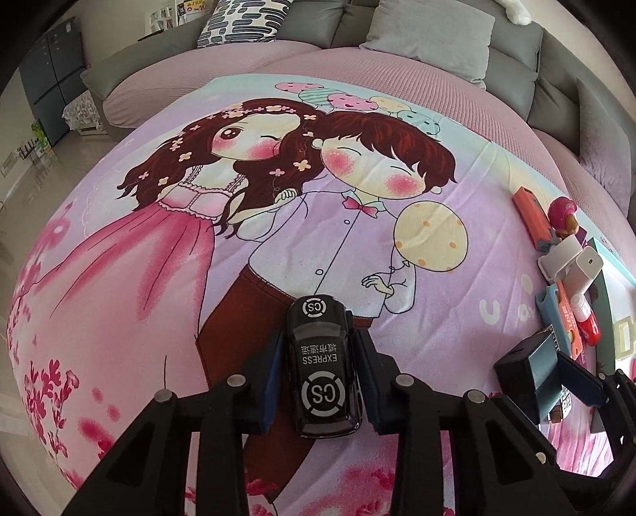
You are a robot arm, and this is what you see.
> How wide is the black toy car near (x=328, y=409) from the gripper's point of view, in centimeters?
Approximately 2.8 cm.
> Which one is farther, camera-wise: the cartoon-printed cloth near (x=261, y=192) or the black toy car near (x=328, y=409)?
The cartoon-printed cloth.
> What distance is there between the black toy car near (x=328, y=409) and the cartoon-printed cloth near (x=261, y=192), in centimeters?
Approximately 14.5 cm.
